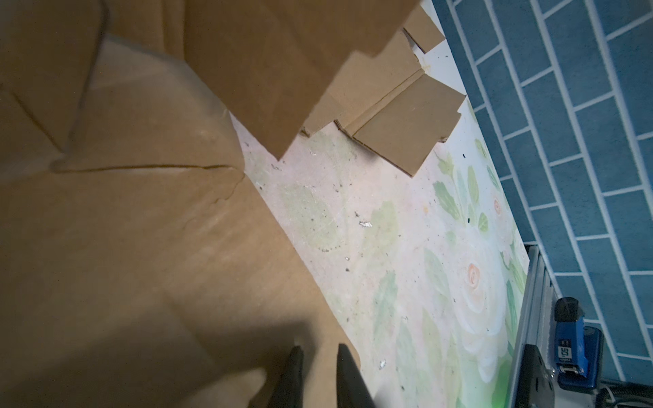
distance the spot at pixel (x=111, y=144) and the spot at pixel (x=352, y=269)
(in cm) 12.0 centimeters
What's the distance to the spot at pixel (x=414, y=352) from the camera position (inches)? 6.2 inches
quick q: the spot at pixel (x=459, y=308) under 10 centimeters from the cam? no
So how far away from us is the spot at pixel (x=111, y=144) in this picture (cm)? 7.5 centimeters
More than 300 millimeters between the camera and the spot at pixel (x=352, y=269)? no
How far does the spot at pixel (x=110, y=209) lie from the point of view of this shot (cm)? 7.3 centimeters
